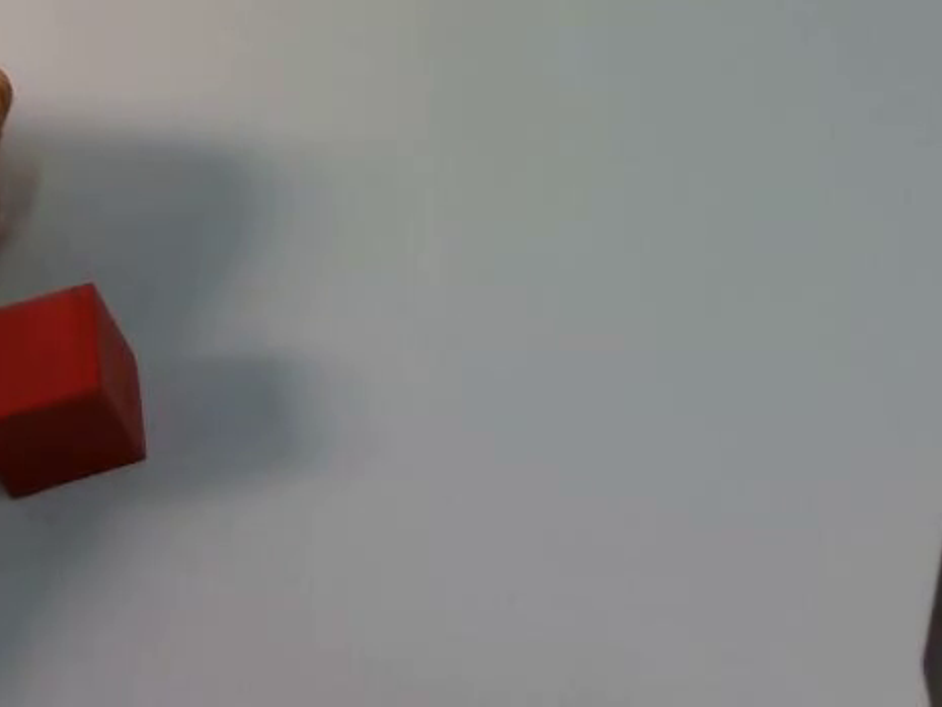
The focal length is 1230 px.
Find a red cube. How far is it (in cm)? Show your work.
Location: (47, 391)
Opposite edges: (21, 302), (71, 479)
Apparent size = √((71 − 21)² + (479 − 302)²) = 184 px
Actual size ≈ 6.5 cm
Distance = focal length × actual size ÷ apparent size = 1230 × 6.5 ÷ 184 = 43.5 cm
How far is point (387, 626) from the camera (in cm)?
39.6
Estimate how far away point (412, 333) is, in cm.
47.8
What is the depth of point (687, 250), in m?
0.495
